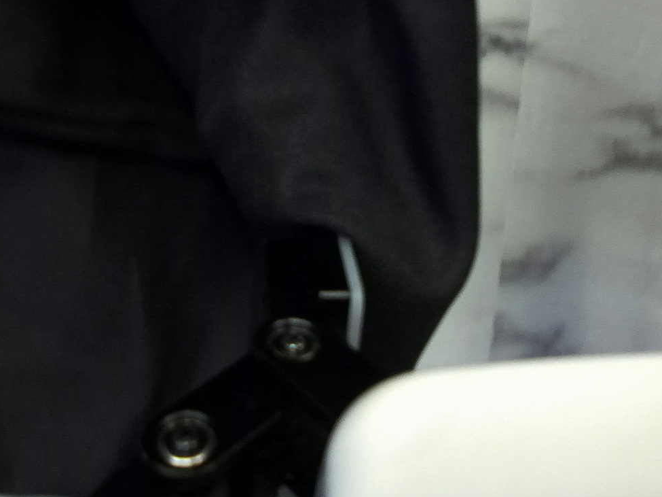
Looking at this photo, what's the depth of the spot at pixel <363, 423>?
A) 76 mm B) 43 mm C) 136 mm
A

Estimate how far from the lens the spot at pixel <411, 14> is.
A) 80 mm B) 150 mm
B

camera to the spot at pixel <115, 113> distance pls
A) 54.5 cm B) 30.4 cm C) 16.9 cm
C

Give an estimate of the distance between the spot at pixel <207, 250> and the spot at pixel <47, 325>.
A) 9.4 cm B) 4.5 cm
B

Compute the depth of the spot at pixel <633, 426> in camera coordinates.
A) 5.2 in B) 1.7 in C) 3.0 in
C

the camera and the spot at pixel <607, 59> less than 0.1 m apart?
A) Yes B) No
B

